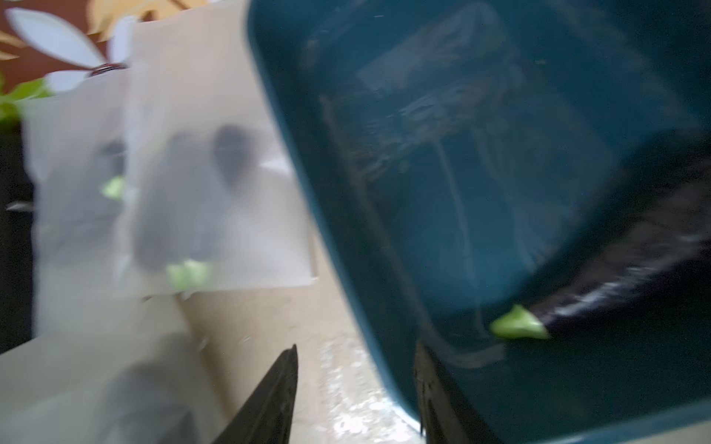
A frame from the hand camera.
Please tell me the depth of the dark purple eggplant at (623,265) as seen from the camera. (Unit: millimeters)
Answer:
The range from the camera to the dark purple eggplant at (623,265) is 141 millimeters.
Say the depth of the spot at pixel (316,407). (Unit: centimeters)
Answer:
From the viewpoint of this photo, the spot at pixel (316,407) is 22.9 centimeters away.
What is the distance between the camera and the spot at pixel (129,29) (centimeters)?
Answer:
The spot at pixel (129,29) lies at roughly 36.8 centimeters from the camera.
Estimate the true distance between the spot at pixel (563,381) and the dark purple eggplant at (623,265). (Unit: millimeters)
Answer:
The spot at pixel (563,381) and the dark purple eggplant at (623,265) are 71 millimeters apart.
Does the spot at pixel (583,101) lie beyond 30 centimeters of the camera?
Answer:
no
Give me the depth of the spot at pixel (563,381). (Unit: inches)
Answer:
The distance from the camera to the spot at pixel (563,381) is 5.7 inches.
